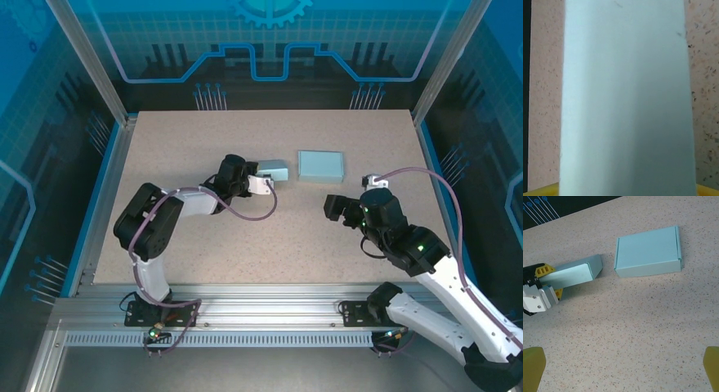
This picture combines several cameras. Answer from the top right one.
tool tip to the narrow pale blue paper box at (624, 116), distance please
4.3 cm

